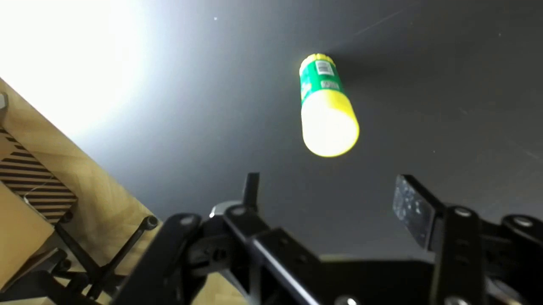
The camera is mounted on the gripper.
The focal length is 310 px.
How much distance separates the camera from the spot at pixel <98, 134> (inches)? 12.3
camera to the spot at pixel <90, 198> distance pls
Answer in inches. 51.3
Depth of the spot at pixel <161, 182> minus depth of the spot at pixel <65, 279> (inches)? -41.5
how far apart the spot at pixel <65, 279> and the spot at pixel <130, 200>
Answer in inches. 20.0
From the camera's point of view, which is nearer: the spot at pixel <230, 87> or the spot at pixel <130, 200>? spot at pixel <230, 87>
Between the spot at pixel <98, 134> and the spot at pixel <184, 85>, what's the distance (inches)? 4.3
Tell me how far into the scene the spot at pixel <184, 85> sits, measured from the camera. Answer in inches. 11.0
